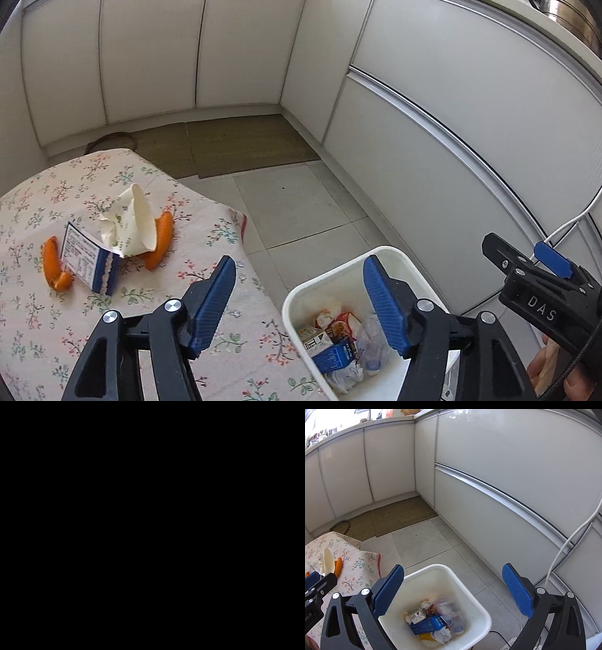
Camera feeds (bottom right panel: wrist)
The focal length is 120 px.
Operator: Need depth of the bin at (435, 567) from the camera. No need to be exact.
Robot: about 31 cm
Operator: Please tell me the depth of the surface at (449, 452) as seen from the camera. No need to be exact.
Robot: about 49 cm
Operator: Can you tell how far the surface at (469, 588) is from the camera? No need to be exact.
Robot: about 53 cm
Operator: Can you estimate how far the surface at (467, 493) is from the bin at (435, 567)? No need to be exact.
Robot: about 33 cm
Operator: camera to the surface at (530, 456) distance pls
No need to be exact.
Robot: about 23 cm
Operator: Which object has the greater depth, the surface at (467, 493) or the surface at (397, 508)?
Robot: the surface at (397, 508)
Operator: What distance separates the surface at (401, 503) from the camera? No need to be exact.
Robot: about 102 cm
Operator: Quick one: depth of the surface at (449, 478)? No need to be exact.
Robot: about 56 cm
